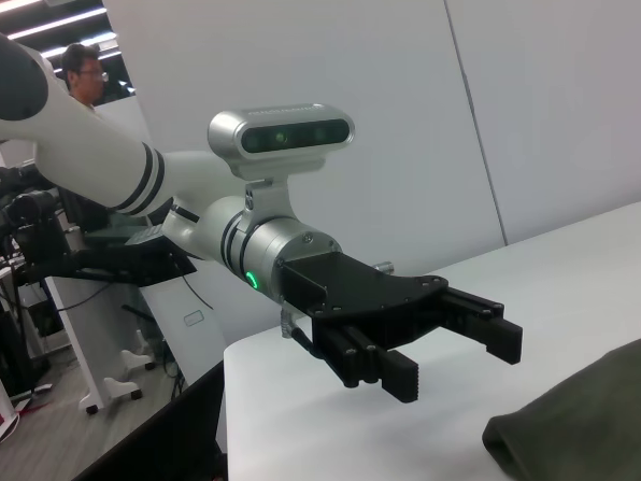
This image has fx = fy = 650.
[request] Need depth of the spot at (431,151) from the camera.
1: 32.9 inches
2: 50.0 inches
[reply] 1
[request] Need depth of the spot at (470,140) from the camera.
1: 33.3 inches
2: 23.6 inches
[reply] 1
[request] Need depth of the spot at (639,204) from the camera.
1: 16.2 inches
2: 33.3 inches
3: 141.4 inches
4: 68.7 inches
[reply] 2
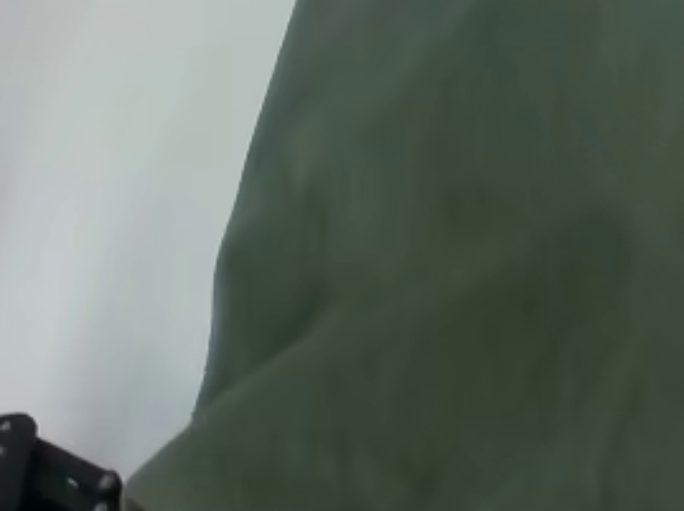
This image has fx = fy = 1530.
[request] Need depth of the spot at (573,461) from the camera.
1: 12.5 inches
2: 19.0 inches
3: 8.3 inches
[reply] 1
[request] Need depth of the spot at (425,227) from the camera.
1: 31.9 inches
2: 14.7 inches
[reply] 2
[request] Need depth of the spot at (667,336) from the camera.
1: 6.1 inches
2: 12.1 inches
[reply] 2
